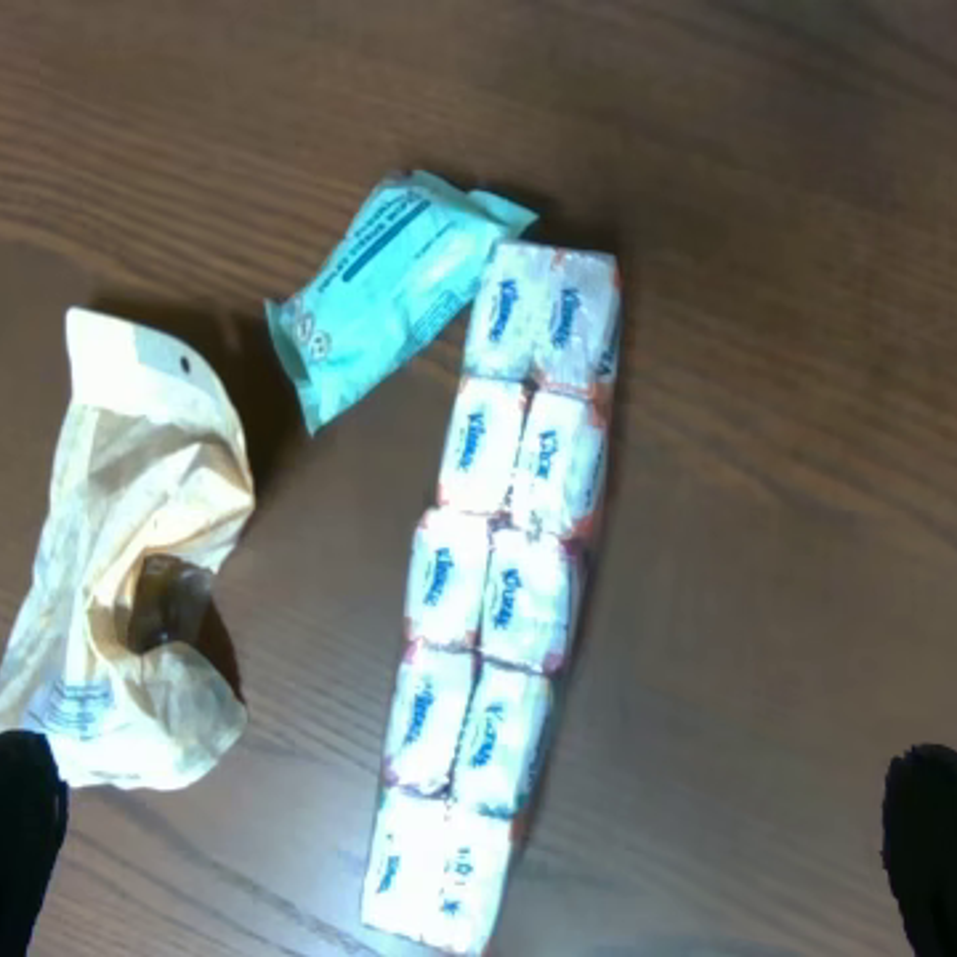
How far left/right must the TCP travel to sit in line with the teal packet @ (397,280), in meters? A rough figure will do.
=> That's 0.03m left.
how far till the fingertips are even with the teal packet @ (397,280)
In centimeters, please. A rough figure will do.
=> Around 30cm forward.
